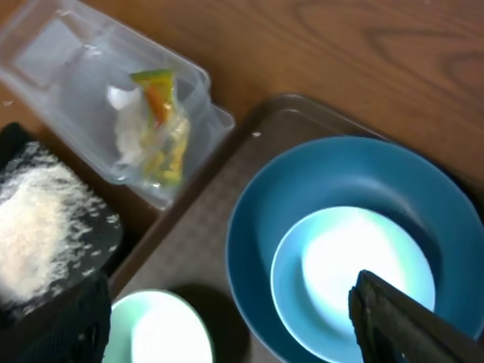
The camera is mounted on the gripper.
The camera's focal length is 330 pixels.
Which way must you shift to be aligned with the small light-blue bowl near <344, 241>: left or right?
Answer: right
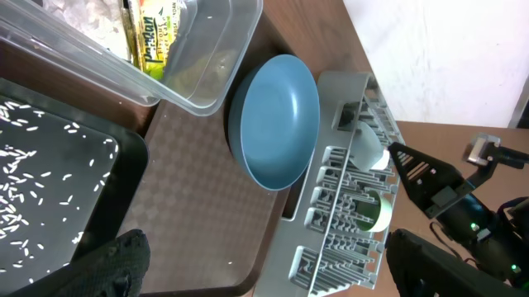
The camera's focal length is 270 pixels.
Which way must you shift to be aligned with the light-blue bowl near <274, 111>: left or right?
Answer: right
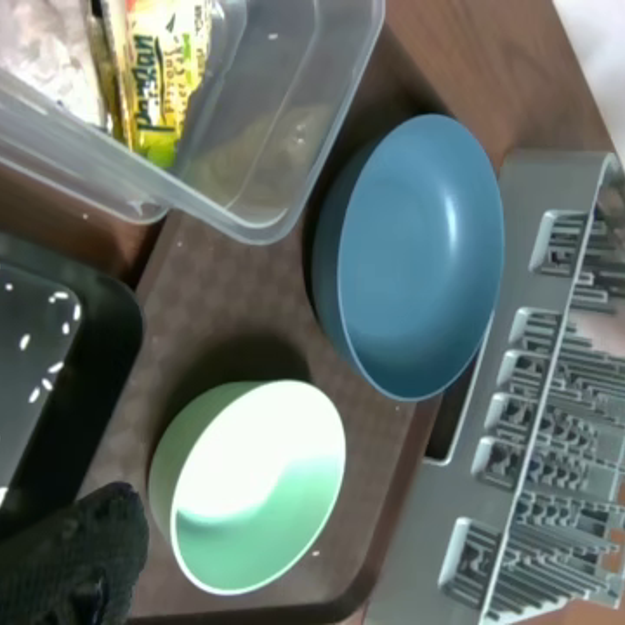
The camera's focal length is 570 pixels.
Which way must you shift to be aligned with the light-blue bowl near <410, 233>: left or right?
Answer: right
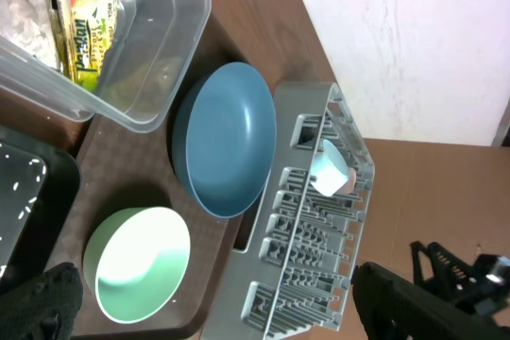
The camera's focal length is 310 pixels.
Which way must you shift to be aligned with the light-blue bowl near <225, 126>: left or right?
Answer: right
